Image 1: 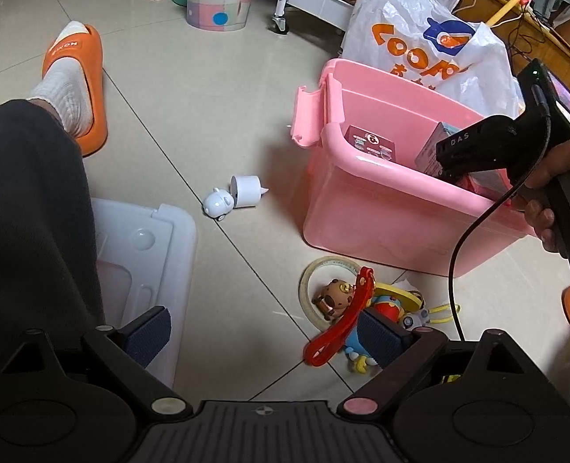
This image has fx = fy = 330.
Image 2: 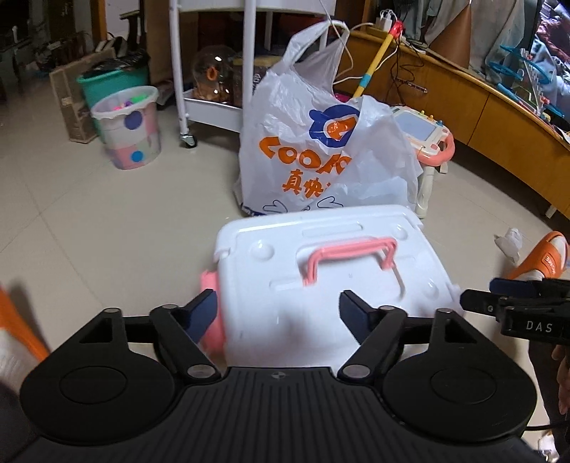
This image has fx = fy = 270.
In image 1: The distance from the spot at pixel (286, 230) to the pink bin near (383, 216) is 12.2 cm.
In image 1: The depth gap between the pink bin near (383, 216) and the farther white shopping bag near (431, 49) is 11.4 cm.
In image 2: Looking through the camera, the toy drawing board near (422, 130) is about 59.3 cm away.
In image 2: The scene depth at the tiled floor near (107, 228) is 49.0 cm.
